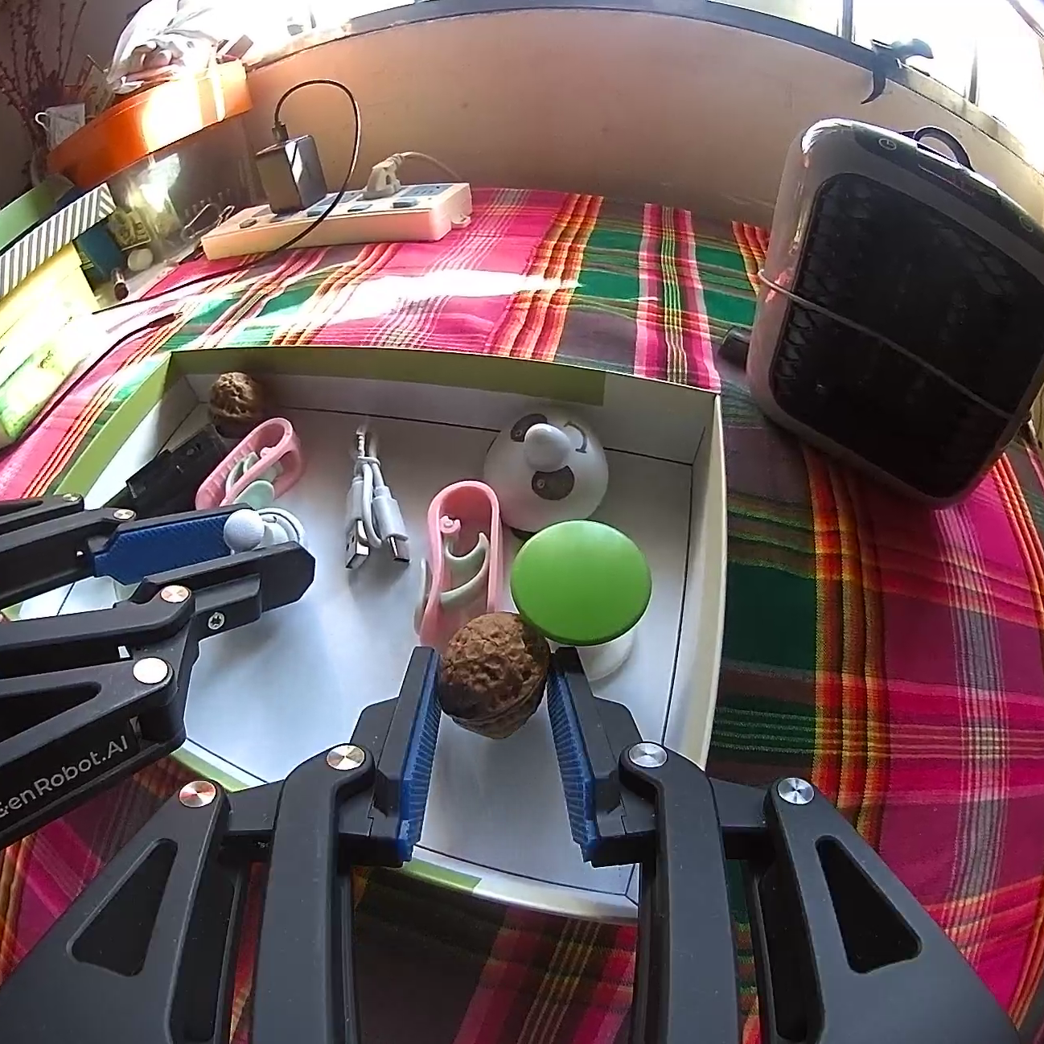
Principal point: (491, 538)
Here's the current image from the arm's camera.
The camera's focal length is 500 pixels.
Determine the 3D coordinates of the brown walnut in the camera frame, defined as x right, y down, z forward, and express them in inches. 0.0, 1.2, 4.0
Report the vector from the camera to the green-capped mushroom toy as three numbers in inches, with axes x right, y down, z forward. 0.8, 0.4, 4.4
